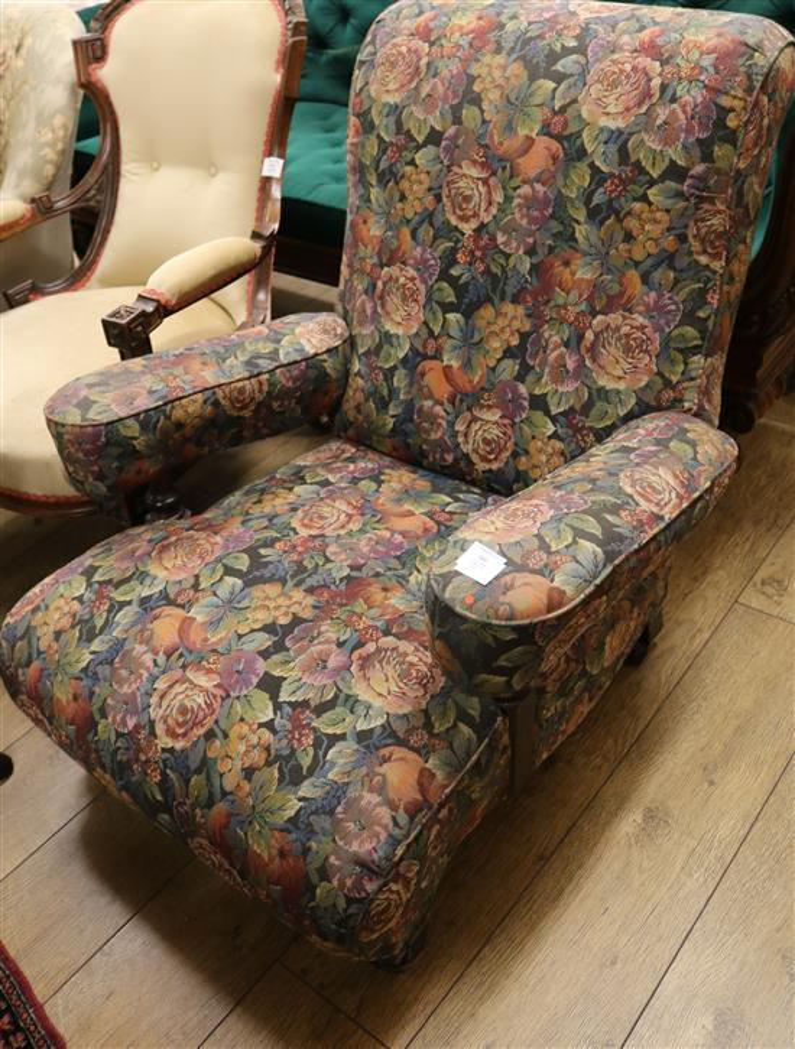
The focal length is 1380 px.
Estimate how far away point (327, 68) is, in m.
3.34
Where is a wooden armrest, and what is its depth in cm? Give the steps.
Location: (182, 288)
Opposite edges: (106, 340), (273, 234)
Size in the image = √((273 - 106)² + (340 - 234)²) = 198 px
Real size ≈ 35.0 cm
Distance from the camera = focal length · real size / size in the image = 1380 · 35.0 / 198 = 243.9 cm
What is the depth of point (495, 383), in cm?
215.3
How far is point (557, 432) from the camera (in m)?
2.11
